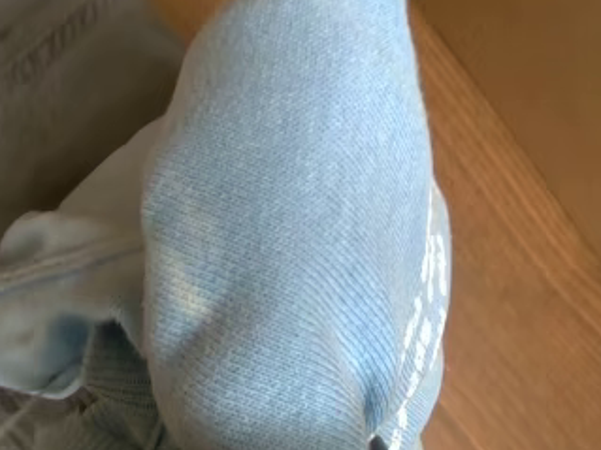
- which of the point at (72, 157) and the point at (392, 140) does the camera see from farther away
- the point at (72, 157)
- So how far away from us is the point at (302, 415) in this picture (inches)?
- approx. 2.8 in
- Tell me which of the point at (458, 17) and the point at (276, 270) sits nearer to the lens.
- the point at (276, 270)
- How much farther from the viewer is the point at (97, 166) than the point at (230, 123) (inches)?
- approx. 5.9 in
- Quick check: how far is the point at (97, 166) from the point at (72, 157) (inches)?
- approx. 0.8 in
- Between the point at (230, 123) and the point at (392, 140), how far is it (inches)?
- approx. 1.0 in
